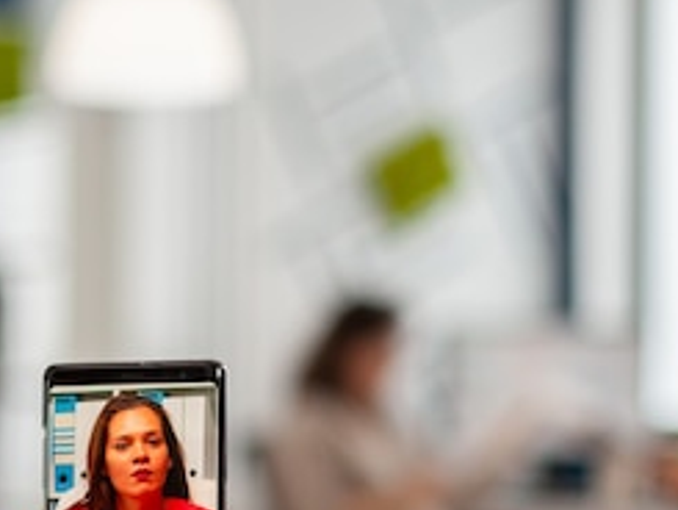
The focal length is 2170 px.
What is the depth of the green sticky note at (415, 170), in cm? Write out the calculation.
Endpoints: (372, 197), (452, 154)
Real span ~ 24.7 cm
Apparent span = sqrt((452 - 372)**2 + (197 - 154)**2) = 91 px
Depth = focal length * real span / apparent span = 2170 * 24.7 / 91 = 589.0 cm
